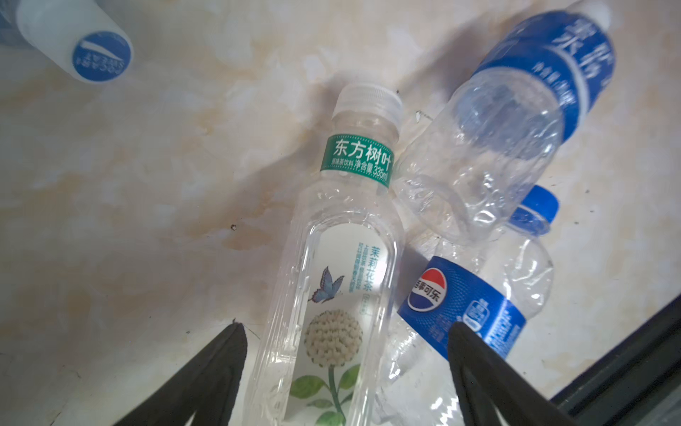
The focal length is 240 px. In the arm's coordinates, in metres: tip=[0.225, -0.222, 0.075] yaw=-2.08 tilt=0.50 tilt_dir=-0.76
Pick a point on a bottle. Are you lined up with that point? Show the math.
Bottle: at (315, 370)
Spot straight below the gripper: (340, 333)
Offset right in the image: about -0.011 m
Offset up in the image: about -0.012 m
Image right, in the arm's axes = (cos(yaw), sin(yaw)) = (cos(-2.08), sin(-2.08)) = (-0.487, -0.873)
Image up, in the arm's axes = (-sin(yaw), cos(yaw)) = (0.873, -0.487)
Move = offset right * image right + offset up * image up = -0.011 * (-0.487, -0.873) + (-0.012) * (0.873, -0.487) = (-0.005, 0.015) m
Target = tip + move = (0.225, -0.222) + (-0.005, 0.015) = (0.220, -0.207) m
Distance to move = sqrt((-0.005)^2 + 0.015^2) = 0.016 m
Lined up (within 0.02 m)? 0.016 < 0.02, so yes
